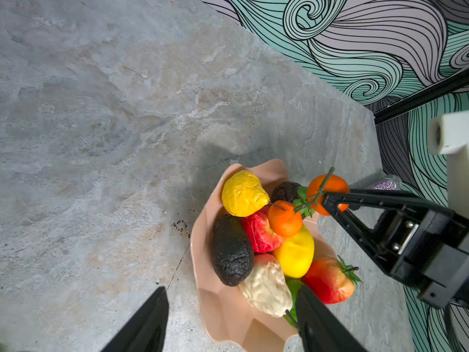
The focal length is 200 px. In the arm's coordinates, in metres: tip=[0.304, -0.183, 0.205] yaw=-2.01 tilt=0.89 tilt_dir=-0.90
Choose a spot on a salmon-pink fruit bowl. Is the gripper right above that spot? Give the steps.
Salmon-pink fruit bowl: pixel (235, 323)
Spot straight below the gripper: (157, 264)
Error right in the picture ≈ 0.095 m
Error up in the picture ≈ -0.067 m
Picture right, in the arm's axes = (cos(yaw), sin(yaw)) = (cos(-2.01), sin(-2.01)) = (-0.425, -0.905)
Picture up, in the arm's axes = (-sin(yaw), cos(yaw)) = (0.905, -0.425)
Move = error right * picture right + error up * picture up = 0.095 * (-0.425, -0.905) + (-0.067) * (0.905, -0.425) = (-0.101, -0.058) m
New position = tip + move = (0.304, -0.183) + (-0.101, -0.058) = (0.203, -0.241) m
Distance to move = sqrt((-0.101)^2 + (-0.058)^2) = 0.116 m
Lined up (within 0.02 m)? 0.116 >= 0.02, so no
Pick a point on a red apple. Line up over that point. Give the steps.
Red apple: pixel (331, 279)
Spot straight below the gripper: (157, 264)
Error right in the picture ≈ 0.216 m
Error up in the picture ≈ -0.020 m
Picture right, in the arm's axes = (cos(yaw), sin(yaw)) = (cos(-2.01), sin(-2.01)) = (-0.425, -0.905)
Picture up, in the arm's axes = (-sin(yaw), cos(yaw)) = (0.905, -0.425)
Move = error right * picture right + error up * picture up = 0.216 * (-0.425, -0.905) + (-0.020) * (0.905, -0.425) = (-0.110, -0.187) m
New position = tip + move = (0.304, -0.183) + (-0.110, -0.187) = (0.194, -0.370) m
Distance to move = sqrt((-0.110)^2 + (-0.187)^2) = 0.217 m
Lined up before moving (within 0.02 m)? 0.217 >= 0.02, so no
